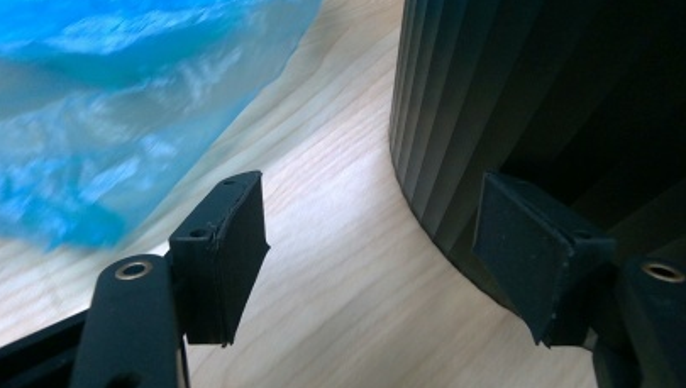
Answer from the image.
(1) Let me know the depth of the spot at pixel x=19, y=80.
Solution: Around 12.4 centimeters.
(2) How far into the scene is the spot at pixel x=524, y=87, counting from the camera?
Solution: Around 8.5 centimeters.
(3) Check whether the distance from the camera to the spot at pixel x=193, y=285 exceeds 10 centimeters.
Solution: No.
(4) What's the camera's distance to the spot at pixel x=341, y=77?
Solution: Around 21.0 centimeters.
